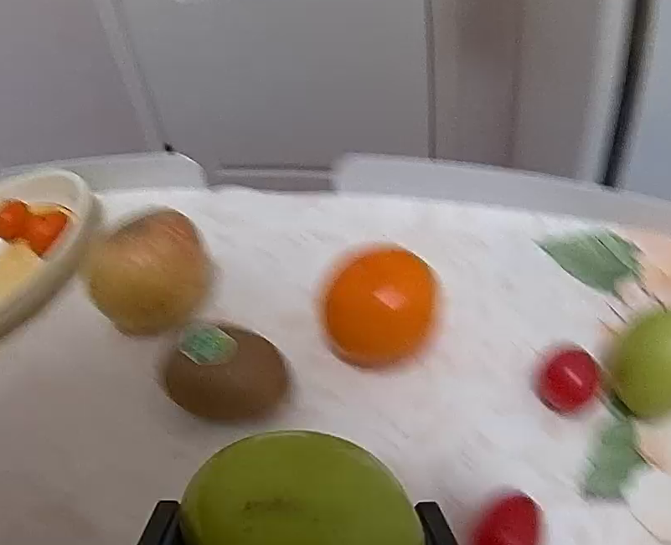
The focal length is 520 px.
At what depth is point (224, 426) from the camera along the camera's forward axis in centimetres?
23.7

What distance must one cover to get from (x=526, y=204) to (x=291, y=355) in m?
0.182

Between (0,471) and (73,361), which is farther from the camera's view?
(73,361)

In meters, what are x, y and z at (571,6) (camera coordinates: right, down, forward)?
(0.214, -0.255, 0.390)

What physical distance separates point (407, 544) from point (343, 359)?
17.3cm

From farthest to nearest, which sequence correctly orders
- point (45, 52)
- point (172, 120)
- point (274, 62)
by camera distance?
point (172, 120) → point (274, 62) → point (45, 52)

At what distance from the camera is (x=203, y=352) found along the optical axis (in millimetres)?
227

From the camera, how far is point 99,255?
261mm

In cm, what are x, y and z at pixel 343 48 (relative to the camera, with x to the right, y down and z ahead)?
(2.8, -53.3, 112.9)

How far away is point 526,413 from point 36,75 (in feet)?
3.913

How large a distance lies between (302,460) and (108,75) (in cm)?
139.7

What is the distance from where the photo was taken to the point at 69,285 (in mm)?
331

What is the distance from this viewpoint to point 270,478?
0.090 m

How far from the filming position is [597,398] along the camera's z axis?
0.754ft

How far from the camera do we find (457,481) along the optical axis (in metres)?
0.206

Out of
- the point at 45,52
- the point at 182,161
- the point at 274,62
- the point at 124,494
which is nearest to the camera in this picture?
the point at 124,494

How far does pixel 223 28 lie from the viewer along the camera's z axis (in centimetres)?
114.8

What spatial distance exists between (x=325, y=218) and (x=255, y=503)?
274 mm

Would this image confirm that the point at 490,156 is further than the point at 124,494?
Yes

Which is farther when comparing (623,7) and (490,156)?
(490,156)

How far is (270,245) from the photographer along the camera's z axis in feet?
1.094

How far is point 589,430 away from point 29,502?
0.937 ft

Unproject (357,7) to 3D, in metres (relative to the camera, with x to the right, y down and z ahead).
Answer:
(0.058, -0.602, 1.049)
